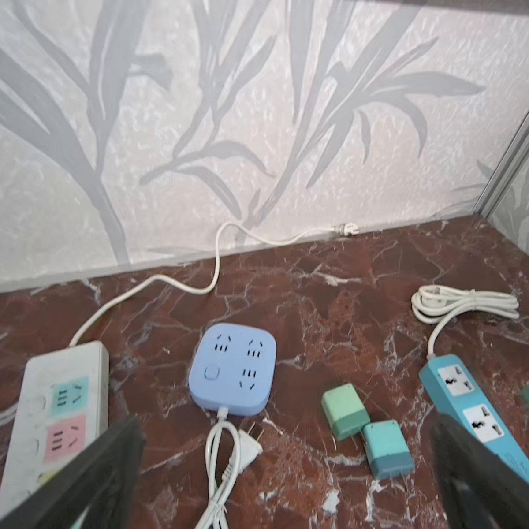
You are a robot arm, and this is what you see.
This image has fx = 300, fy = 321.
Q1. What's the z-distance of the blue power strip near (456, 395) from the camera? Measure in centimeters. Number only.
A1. 36.2

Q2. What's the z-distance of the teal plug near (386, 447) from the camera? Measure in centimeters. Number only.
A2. 31.9

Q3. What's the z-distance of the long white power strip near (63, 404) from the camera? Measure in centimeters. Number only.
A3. 31.7

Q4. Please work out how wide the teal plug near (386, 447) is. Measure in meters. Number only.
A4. 0.045

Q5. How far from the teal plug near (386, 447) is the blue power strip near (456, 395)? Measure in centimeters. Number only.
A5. 11.5

